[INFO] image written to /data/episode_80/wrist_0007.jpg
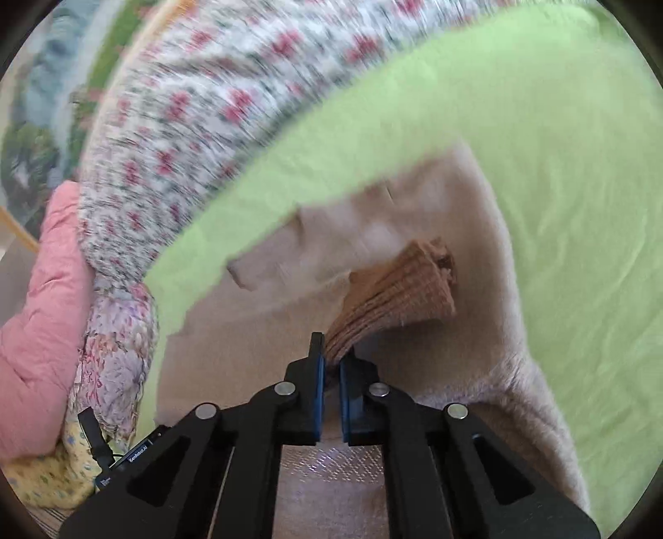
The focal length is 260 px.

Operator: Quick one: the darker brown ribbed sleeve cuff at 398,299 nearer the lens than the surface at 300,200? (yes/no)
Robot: yes
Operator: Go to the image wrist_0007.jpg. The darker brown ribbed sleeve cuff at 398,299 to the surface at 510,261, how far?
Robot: about 7.2 centimeters
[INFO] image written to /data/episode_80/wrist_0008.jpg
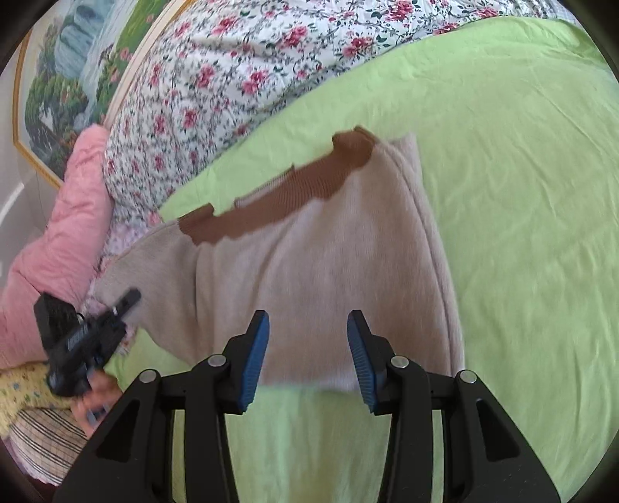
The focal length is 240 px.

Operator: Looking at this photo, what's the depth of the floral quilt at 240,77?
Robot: about 31.9 centimeters
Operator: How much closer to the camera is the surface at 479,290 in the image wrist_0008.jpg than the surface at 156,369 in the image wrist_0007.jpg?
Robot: 32.0 centimeters
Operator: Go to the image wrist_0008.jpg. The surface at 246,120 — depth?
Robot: about 39.3 centimeters
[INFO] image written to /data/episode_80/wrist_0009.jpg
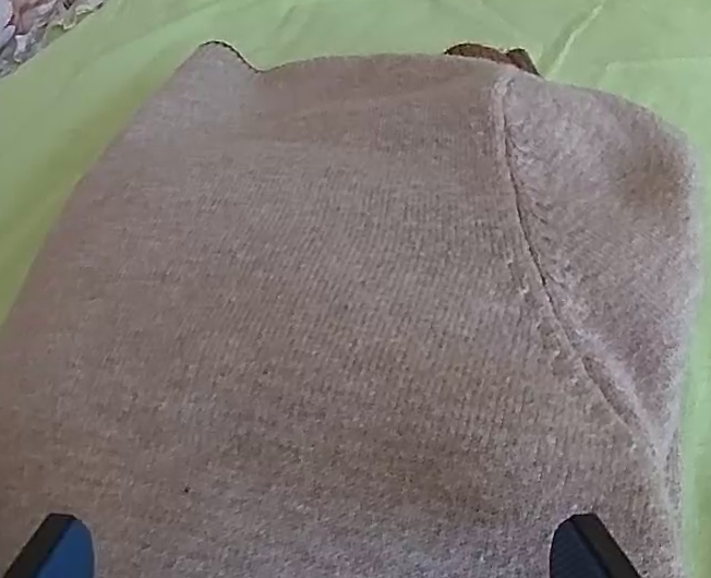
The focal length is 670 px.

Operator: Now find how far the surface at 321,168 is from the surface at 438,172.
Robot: about 3.8 centimeters
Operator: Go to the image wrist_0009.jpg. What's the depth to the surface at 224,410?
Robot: about 16.1 centimeters
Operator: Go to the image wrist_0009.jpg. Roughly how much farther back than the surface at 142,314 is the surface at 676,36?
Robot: about 14.6 centimeters
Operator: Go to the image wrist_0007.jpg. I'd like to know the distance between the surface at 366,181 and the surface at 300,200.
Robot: about 9.6 centimeters
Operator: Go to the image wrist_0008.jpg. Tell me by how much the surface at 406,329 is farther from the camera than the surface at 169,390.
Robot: about 6.8 centimeters
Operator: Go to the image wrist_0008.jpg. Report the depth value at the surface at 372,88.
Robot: about 29.6 centimeters
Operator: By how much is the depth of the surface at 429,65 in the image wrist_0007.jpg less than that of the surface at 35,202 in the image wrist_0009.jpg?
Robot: 11.7 centimeters
